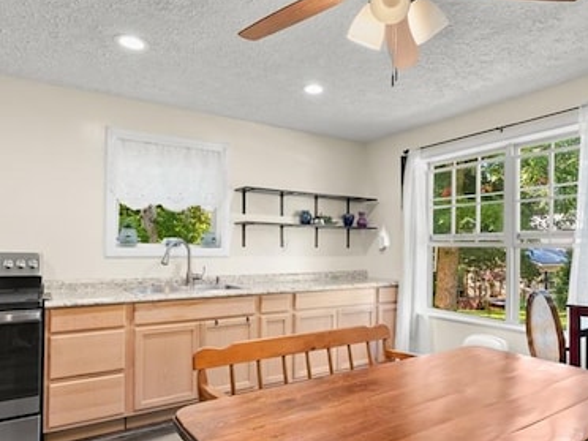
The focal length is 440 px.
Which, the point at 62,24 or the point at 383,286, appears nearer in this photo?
the point at 62,24

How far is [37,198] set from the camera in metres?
3.28

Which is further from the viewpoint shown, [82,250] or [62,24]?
[82,250]

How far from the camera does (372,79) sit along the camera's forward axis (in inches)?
121

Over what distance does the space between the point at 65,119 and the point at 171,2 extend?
163 cm

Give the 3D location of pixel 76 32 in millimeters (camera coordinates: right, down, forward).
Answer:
(-1166, -1011, 2569)

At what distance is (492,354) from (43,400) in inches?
102

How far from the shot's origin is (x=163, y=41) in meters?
2.63

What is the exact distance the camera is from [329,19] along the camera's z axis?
2.32 meters

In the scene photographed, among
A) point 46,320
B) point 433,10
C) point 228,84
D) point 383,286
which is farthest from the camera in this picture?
point 383,286

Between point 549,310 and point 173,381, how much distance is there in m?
2.49

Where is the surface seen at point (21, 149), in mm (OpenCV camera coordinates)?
(-1879, -479, 3259)

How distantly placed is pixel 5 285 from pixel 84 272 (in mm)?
486

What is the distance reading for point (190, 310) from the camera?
3.15 meters

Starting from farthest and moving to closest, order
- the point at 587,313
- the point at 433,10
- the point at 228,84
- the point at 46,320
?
1. the point at 228,84
2. the point at 46,320
3. the point at 587,313
4. the point at 433,10

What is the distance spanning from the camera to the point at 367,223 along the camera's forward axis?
4.65 m

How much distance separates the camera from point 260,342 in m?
1.75

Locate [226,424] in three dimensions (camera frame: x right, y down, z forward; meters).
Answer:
(-0.18, 0.57, 1.19)

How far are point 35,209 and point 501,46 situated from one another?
10.7 ft

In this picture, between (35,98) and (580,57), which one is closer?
(580,57)

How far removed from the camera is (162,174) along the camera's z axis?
373 cm

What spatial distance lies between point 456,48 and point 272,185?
2154mm

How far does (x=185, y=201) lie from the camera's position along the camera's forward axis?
3.83 metres
